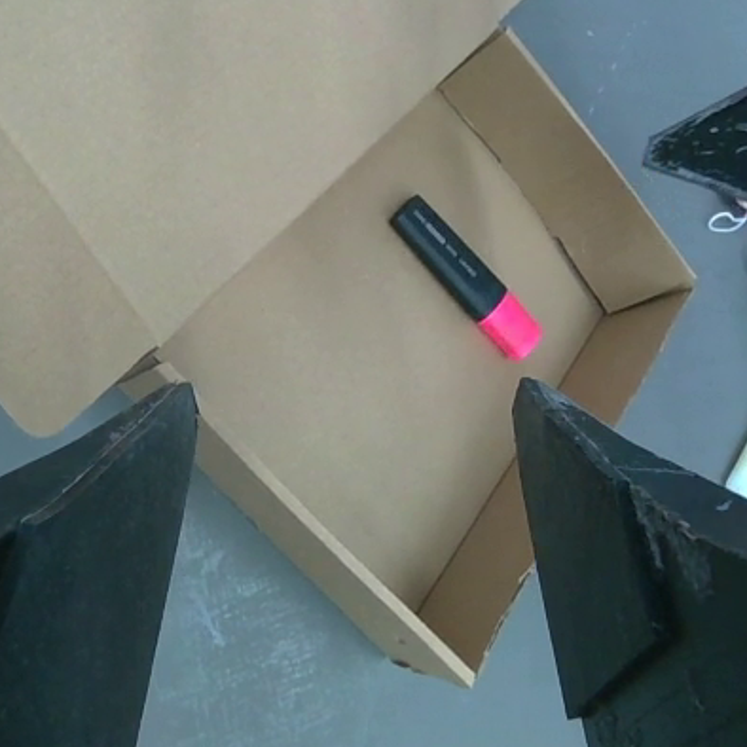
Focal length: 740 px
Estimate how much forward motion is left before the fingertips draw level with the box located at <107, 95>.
approximately 12.2 centimeters
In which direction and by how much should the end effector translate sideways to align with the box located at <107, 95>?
left 8.0 centimeters
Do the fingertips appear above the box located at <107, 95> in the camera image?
no
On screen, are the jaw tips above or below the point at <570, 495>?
above
